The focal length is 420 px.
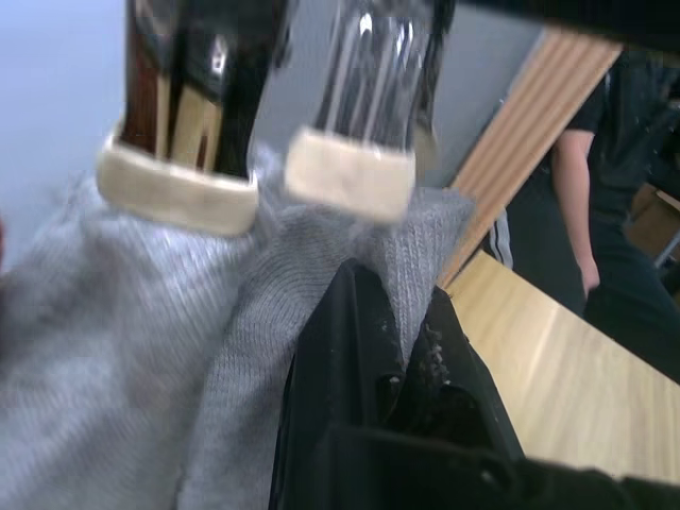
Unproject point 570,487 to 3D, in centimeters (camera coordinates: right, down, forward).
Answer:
(2.6, 2.6, 4.6)

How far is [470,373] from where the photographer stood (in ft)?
0.201

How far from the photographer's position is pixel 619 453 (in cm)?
26.8

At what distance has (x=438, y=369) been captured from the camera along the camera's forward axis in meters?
0.061

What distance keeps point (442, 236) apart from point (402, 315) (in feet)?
0.063

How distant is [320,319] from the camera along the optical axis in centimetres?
6.8

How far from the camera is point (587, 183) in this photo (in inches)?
34.96

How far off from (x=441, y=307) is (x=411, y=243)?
1.2 cm

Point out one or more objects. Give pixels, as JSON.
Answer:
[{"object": "grey sock", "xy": [160, 352]}, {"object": "person", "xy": [595, 203]}]

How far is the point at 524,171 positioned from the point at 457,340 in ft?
0.934

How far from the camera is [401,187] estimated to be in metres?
0.064

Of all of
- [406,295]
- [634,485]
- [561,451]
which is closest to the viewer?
[634,485]

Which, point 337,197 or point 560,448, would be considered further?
point 560,448

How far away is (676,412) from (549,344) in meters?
0.091

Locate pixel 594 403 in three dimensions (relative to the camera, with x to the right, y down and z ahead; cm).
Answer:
(18.4, 10.7, 29.6)

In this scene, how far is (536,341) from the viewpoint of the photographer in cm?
33.8

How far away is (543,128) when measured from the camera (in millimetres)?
287
